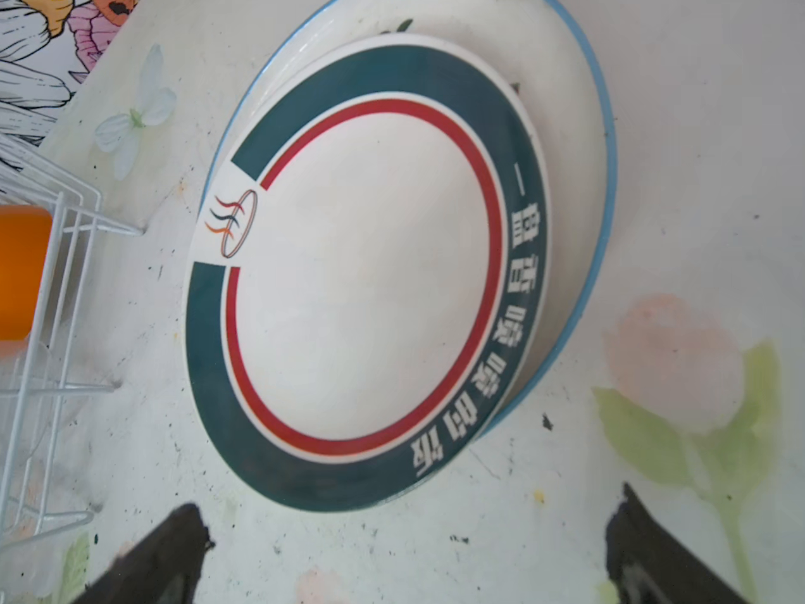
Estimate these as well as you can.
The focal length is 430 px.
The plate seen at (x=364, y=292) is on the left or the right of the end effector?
left
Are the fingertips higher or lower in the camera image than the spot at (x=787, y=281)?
In the camera image, the fingertips appear lower than the spot at (x=787, y=281).
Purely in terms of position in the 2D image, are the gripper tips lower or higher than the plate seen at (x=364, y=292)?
The gripper tips are lower in the 2D image.
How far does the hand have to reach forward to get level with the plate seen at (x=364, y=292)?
Roughly 0.099 meters ahead of the tips.
